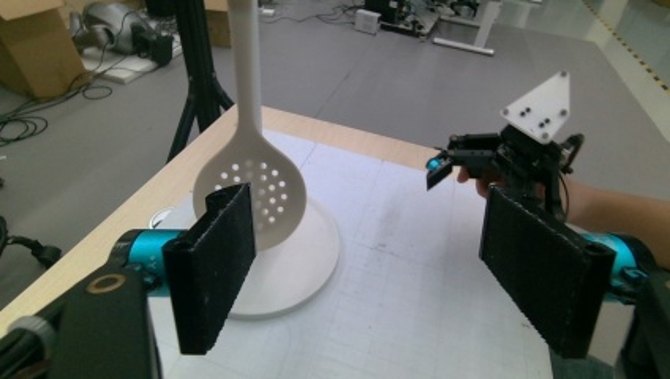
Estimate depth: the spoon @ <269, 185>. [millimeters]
333 millimeters.
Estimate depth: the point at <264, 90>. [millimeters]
2072 millimeters.
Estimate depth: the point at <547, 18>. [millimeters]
3792 millimeters.
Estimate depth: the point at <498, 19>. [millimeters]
3627 millimeters.
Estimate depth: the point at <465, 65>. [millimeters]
2673 millimeters.
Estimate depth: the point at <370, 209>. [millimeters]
519 millimeters.
